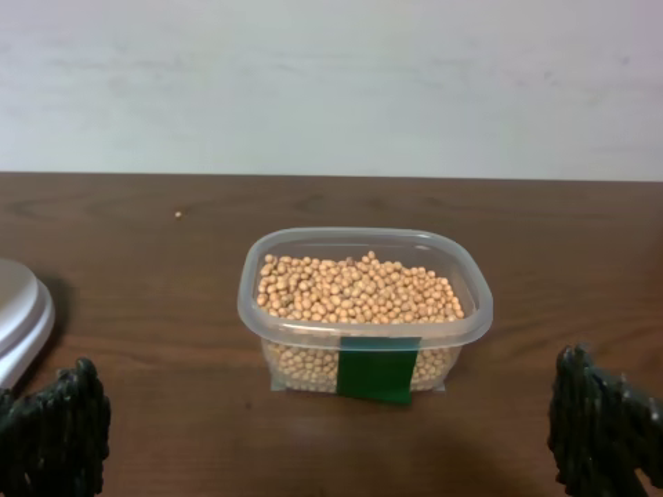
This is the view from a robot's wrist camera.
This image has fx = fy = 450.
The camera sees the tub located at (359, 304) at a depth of 29 cm.
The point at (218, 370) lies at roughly 32 cm from the camera.
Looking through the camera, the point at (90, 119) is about 56 cm away.
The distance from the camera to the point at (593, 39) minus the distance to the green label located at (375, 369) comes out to 27 cm.
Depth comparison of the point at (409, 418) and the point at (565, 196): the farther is the point at (565, 196).
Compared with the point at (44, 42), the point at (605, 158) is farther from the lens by 11 cm.
